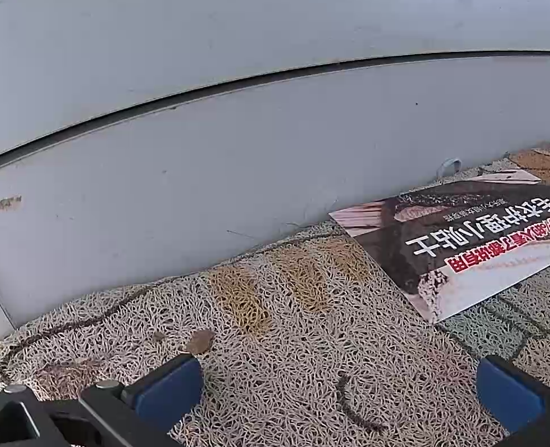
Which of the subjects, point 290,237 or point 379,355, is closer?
point 379,355

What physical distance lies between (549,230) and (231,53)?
0.631 ft

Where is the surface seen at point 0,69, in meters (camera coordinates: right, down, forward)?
(-0.100, -0.056, 0.122)

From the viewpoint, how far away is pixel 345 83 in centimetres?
19.9

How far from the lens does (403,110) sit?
0.738ft

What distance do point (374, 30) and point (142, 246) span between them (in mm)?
149

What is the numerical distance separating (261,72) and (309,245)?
8.8cm

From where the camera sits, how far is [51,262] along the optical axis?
167mm

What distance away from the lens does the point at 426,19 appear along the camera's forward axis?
198 millimetres

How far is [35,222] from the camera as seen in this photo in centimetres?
15.7

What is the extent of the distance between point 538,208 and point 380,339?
0.148 metres

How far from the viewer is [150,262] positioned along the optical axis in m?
0.193

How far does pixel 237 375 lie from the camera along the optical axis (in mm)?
152

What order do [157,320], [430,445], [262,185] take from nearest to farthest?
[430,445], [157,320], [262,185]

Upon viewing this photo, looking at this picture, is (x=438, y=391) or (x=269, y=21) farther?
(x=269, y=21)

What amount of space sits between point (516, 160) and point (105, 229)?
11.19 inches

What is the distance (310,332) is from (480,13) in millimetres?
207

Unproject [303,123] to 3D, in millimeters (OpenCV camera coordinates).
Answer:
(13, -47, 199)

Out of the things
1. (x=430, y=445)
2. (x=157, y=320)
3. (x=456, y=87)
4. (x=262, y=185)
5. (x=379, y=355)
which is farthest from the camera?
(x=456, y=87)

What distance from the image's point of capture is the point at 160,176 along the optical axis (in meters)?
0.177

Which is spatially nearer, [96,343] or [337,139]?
[96,343]

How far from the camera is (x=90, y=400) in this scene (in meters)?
0.088

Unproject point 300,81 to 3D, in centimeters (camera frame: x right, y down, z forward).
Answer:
(1.0, -6.5, 18.8)
